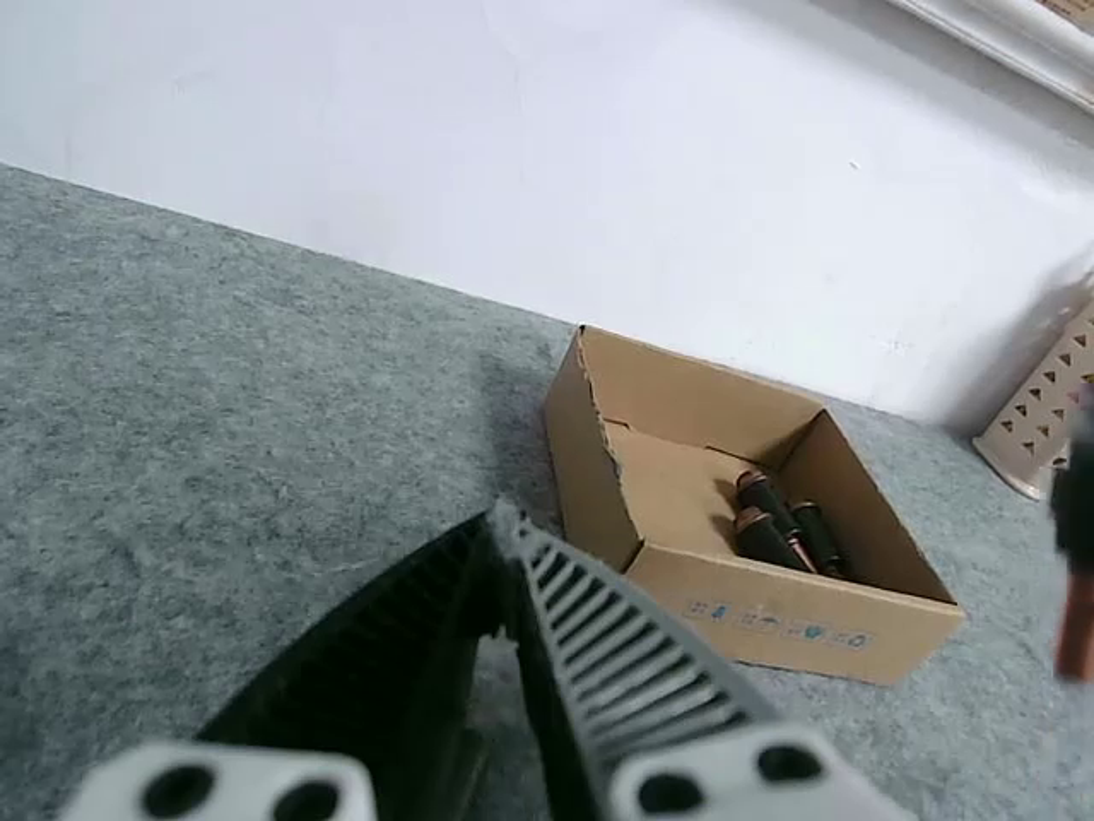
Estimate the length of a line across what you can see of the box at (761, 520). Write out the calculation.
True span ≈ 20.1 cm
Endpoints: (559, 373), (935, 647)
Span in pixels = √((935 − 559)² + (647 − 373)²) = 465 px
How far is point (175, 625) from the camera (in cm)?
22.9
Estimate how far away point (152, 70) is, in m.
0.38
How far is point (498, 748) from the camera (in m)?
0.24
